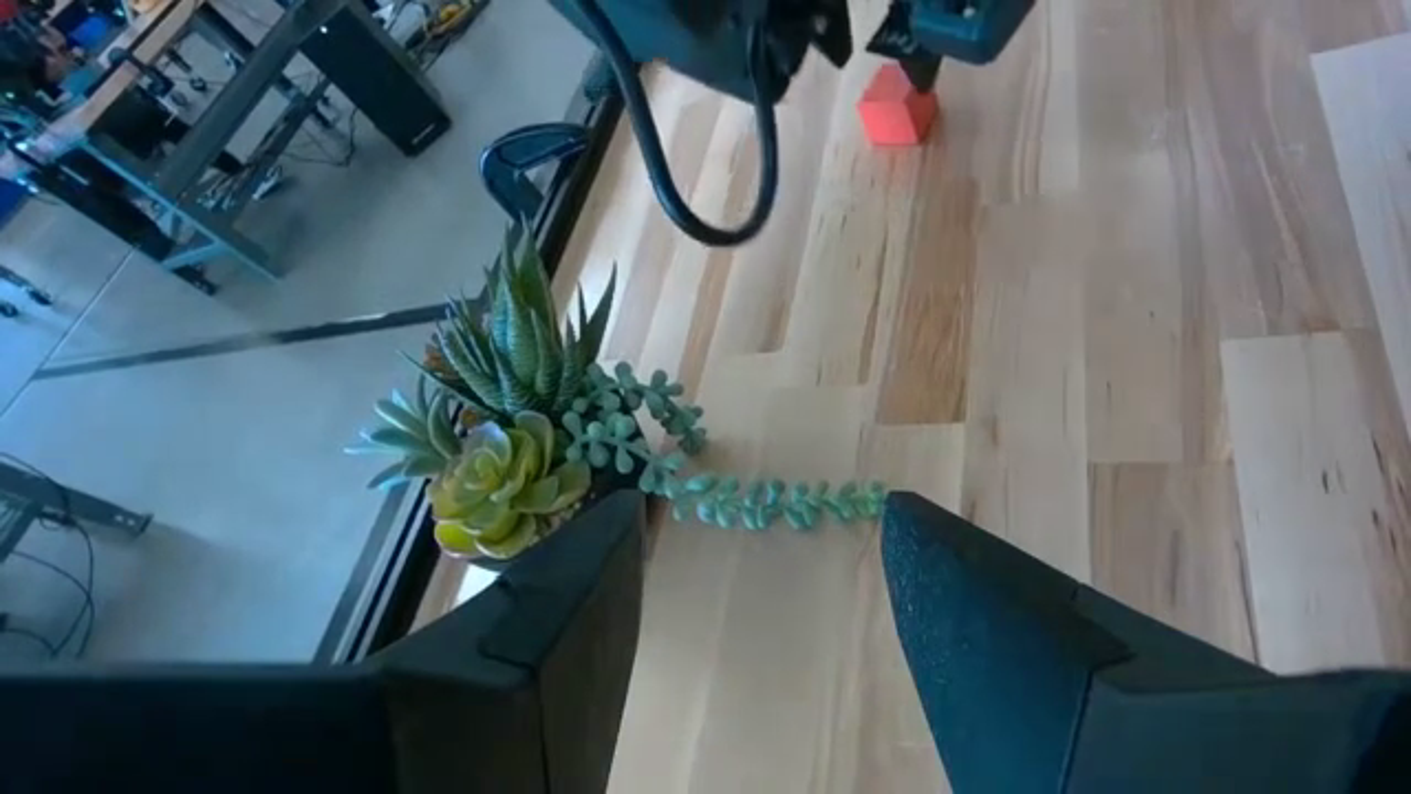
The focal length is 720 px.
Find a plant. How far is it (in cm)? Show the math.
Location: (501, 495)
Edge pixels: (440, 540), (552, 444)
Apparent size = sqrt((552 - 440)^2 + (540 - 444)^2) = 148 px
Physical size ≈ 5.8 cm
Depth = focal length * physical size / apparent size = 720 * 5.8 / 148 = 28.2 cm
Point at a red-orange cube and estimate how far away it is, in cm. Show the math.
Location: (898, 111)
Edge pixels: (864, 91), (927, 129)
Apparent size = sqrt((927 - 864)^2 + (129 - 91)^2) = 74 px
Physical size ≈ 4.0 cm
Depth = focal length * physical size / apparent size = 720 * 4.0 / 74 = 38.9 cm
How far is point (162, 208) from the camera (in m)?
3.142
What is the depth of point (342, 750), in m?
0.035
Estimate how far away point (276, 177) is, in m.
3.837
